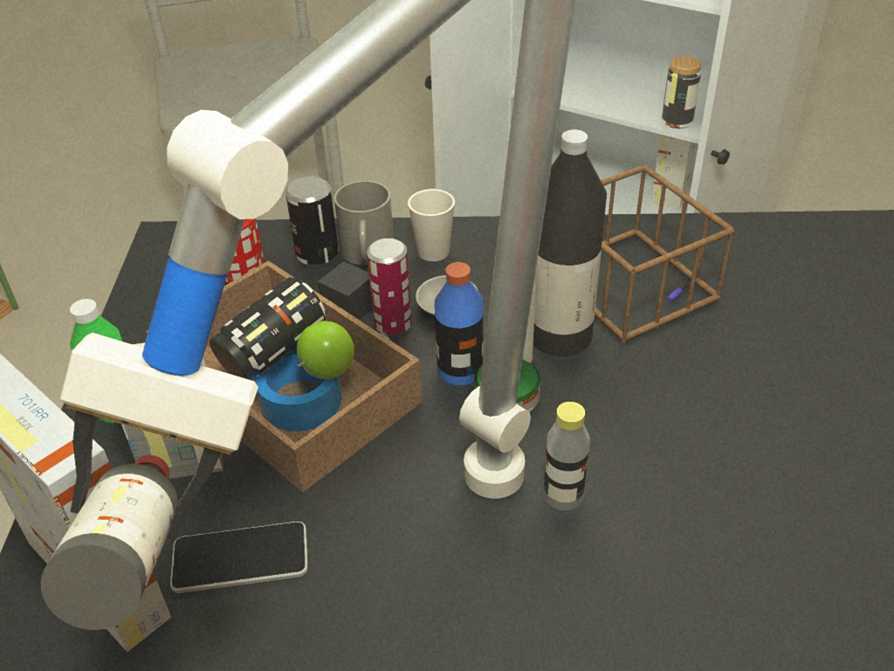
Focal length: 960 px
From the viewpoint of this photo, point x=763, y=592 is 1013 millimeters away.
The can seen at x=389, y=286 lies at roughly 1265 millimeters from the camera.
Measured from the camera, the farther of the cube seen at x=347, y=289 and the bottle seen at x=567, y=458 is the cube.
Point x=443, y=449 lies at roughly 1173 millimeters from the camera.
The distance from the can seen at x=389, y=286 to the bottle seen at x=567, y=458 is 365 millimeters.
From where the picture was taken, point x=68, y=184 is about 2950 millimeters away.
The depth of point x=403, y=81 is 3393 millimeters.
